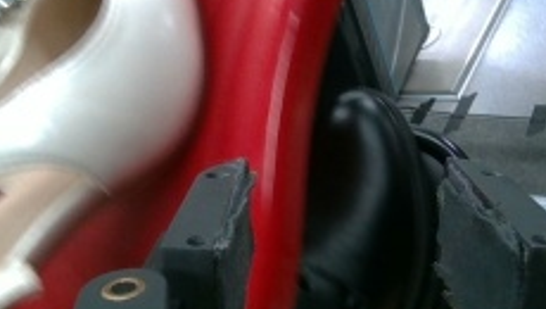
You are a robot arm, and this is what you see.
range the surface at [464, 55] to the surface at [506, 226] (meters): 2.00
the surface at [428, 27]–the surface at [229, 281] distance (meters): 2.18
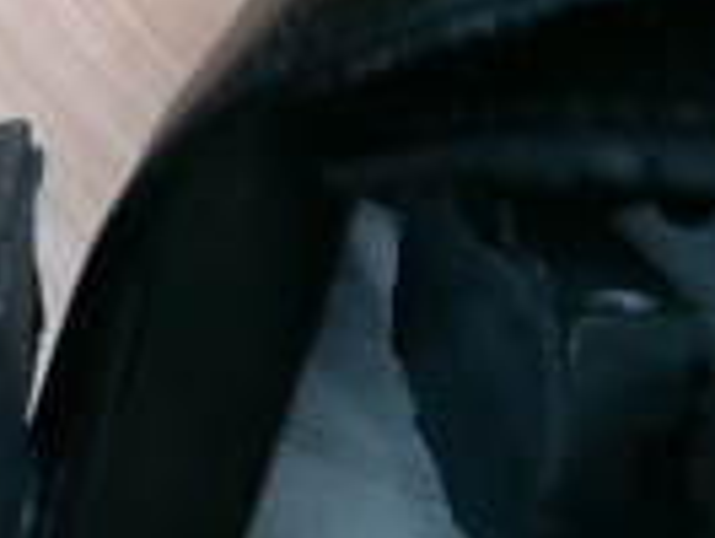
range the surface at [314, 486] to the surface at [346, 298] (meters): 0.03
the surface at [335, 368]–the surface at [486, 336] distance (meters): 0.09
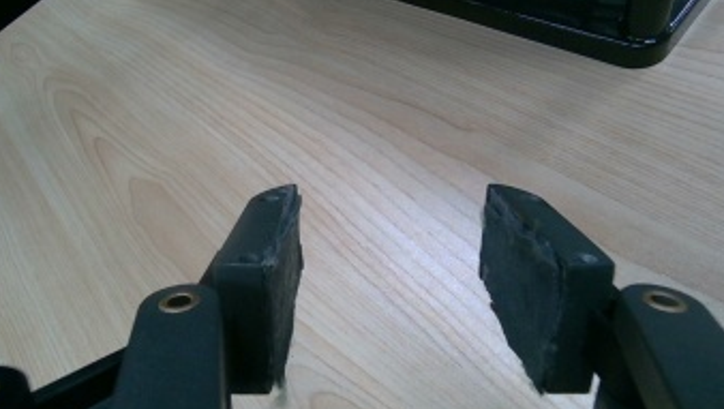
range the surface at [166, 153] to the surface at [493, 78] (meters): 0.19
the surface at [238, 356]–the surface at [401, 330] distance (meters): 0.11
